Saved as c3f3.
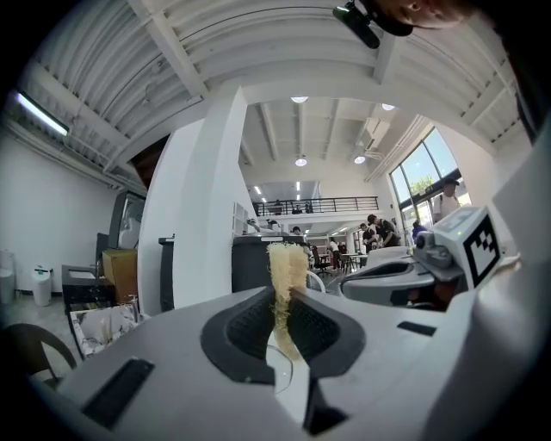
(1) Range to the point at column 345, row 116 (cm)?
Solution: Around 385 cm.
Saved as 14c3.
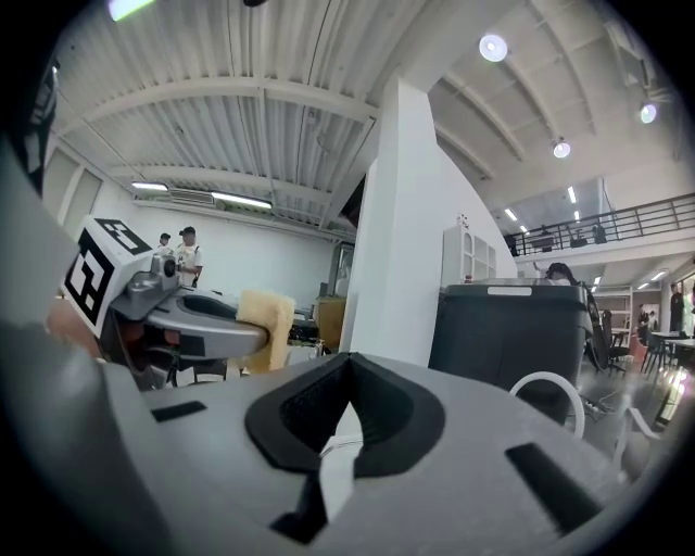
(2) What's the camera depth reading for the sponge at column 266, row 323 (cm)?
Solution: Around 13 cm.
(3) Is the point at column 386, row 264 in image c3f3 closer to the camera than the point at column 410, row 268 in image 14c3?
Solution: Yes.
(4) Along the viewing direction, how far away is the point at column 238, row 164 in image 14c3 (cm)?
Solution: Around 213 cm.
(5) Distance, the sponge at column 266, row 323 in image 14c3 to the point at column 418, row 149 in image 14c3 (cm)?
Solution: Around 88 cm.
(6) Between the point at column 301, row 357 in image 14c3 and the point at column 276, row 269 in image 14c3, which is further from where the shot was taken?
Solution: The point at column 276, row 269 in image 14c3.
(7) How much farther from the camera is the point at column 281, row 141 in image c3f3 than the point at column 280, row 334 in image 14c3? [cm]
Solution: 576 cm.
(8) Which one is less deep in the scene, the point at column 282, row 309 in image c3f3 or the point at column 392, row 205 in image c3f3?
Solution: The point at column 282, row 309 in image c3f3.
